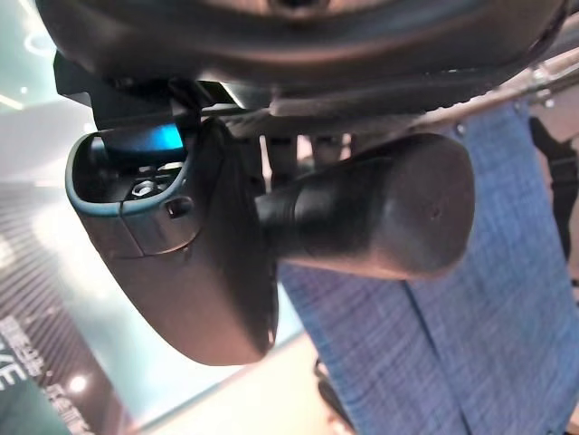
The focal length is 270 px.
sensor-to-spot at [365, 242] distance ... 3.0 in.
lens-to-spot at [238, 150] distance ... 3.1 in.
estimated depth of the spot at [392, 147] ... 3.0 in.
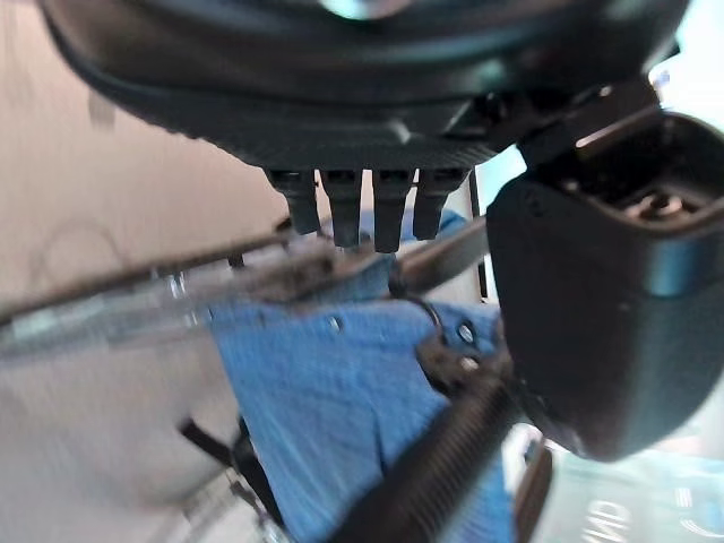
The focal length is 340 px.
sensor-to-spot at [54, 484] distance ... 22.3 in.
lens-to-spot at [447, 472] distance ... 4.5 in.
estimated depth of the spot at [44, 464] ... 22.0 in.
